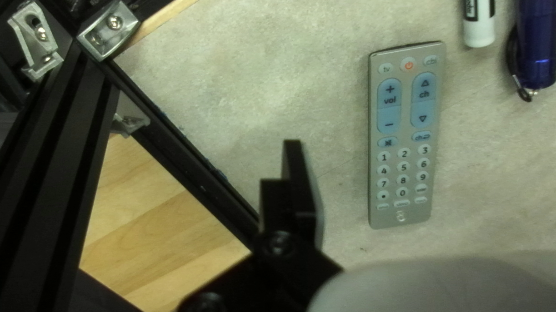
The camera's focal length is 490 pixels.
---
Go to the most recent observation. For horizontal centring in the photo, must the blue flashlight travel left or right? left
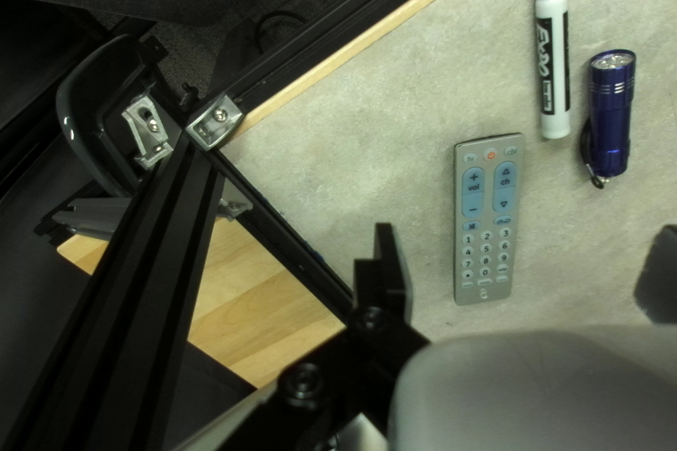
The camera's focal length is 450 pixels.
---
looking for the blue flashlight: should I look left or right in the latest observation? right
